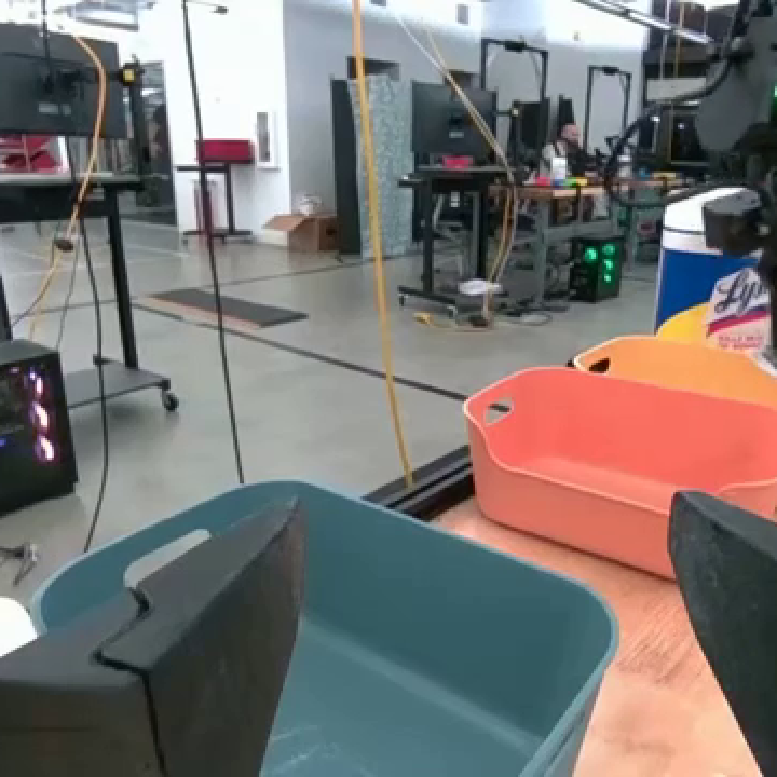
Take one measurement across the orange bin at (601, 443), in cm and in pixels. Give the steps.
Actual size ≈ 18.8 cm
Edges: (470, 444), (775, 503)
Apparent size = √((775 - 470)² + (503 - 444)²) = 311 px
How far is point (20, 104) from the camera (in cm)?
200.7
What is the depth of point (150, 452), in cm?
227.4
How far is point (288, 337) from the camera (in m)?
3.423
